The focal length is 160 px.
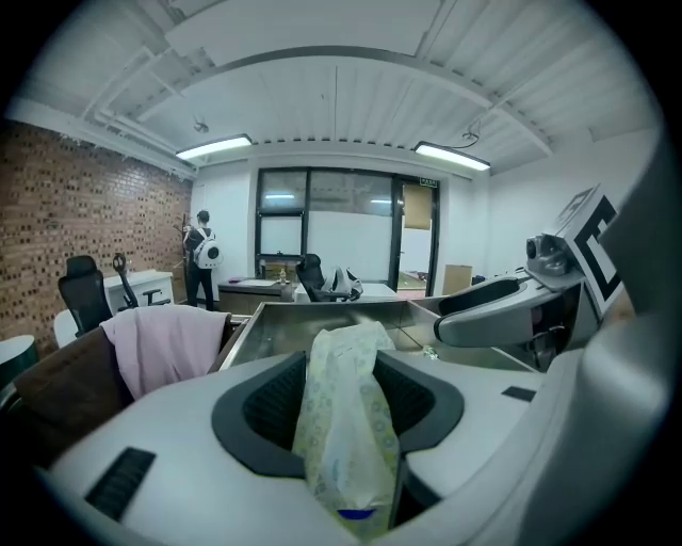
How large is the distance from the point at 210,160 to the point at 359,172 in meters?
2.854

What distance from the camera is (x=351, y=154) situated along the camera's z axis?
2342 mm

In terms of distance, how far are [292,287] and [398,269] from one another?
2012 mm

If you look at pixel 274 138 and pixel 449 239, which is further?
pixel 449 239

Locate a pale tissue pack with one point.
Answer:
(343, 420)

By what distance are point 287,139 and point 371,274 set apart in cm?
284.7

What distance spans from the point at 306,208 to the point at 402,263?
2.130 meters

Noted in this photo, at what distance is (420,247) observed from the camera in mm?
3089

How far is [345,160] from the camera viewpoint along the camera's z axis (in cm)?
255.8

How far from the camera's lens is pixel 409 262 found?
10.175ft

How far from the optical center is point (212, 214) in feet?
7.829

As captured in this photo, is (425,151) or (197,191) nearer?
(425,151)

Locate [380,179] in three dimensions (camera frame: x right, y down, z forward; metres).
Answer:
(0.819, -1.765, 2.849)

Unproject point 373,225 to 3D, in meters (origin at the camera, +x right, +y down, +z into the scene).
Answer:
(0.654, -0.844, 2.950)

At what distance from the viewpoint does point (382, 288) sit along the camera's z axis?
8.588ft

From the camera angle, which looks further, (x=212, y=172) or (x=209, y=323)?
(x=212, y=172)

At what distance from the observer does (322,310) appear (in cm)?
34.1

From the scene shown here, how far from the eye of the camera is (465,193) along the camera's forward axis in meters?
2.698
